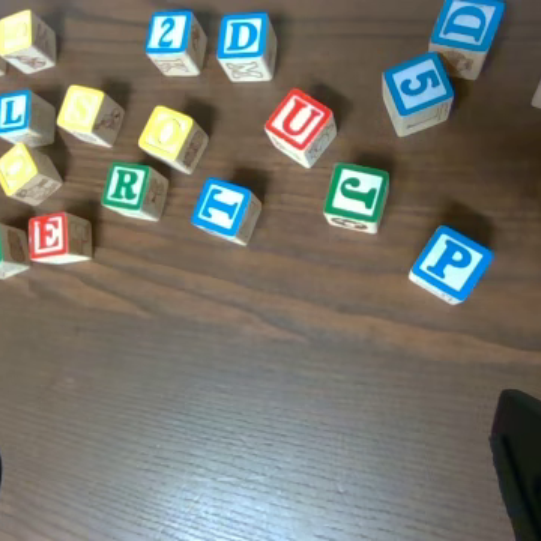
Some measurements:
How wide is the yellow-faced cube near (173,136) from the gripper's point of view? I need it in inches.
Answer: 1.6 in
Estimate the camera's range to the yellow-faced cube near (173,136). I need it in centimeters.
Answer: 30.8 cm
